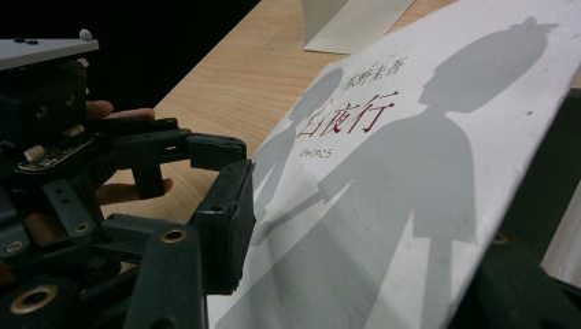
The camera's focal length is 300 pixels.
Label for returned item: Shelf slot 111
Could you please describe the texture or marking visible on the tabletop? The tabletop has a light brown wood grain.
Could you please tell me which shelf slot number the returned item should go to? Slot 111
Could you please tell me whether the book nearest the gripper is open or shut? It is shut.
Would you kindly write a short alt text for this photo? A black robotic gripper beside a pale book with grey silhouettes and red characters on its cover.
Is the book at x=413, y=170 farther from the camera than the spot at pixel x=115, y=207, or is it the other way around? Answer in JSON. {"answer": "spot at pixel x=115, y=207"}
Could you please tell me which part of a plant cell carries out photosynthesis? The chloroplast
